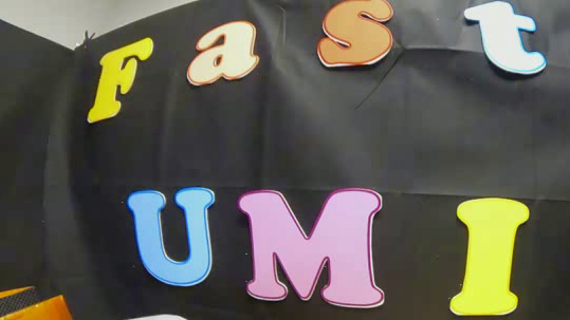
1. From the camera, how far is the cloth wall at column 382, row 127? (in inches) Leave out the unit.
29.5
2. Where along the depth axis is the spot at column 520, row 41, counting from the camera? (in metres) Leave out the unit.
0.646
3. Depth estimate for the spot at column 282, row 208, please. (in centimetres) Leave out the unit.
82.1
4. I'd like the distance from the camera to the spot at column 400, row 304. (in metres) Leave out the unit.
0.662
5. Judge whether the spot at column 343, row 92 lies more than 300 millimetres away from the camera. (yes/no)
Yes.
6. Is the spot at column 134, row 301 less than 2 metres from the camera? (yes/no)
Yes.
